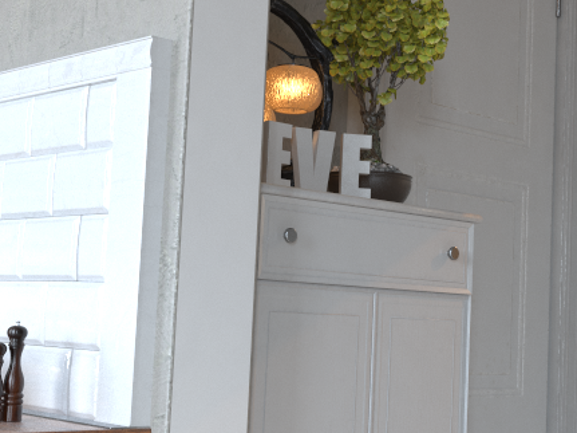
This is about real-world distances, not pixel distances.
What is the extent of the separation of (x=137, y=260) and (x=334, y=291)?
1.50 feet

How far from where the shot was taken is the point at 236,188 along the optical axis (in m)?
2.08

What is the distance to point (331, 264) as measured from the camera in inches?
90.1

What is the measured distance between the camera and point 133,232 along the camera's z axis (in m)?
2.02

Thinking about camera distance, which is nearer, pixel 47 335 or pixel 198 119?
pixel 198 119

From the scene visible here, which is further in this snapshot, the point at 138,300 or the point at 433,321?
the point at 433,321

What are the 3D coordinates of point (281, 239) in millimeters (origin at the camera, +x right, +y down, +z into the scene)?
(-12, 42, 2203)

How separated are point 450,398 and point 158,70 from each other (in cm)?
98

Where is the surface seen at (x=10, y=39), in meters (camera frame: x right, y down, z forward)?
(-0.58, -0.37, 2.49)

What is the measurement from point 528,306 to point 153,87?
1.69 meters

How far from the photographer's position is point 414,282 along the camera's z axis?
245 centimetres

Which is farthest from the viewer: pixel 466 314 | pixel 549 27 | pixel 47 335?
pixel 549 27

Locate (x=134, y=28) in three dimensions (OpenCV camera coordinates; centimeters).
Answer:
(-28, -34, 215)

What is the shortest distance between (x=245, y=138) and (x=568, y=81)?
5.49ft

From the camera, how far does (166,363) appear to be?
1983mm

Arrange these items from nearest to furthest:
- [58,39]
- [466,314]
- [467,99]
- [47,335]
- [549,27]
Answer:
[47,335] → [58,39] → [466,314] → [467,99] → [549,27]

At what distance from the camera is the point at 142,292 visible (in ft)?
6.57

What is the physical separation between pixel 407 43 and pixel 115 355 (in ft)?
3.34

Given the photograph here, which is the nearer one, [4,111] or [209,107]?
[209,107]

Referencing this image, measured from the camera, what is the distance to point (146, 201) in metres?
2.01

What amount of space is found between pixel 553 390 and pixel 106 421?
5.80ft

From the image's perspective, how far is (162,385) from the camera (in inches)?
78.2

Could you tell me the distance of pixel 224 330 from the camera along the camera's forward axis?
2.05 m
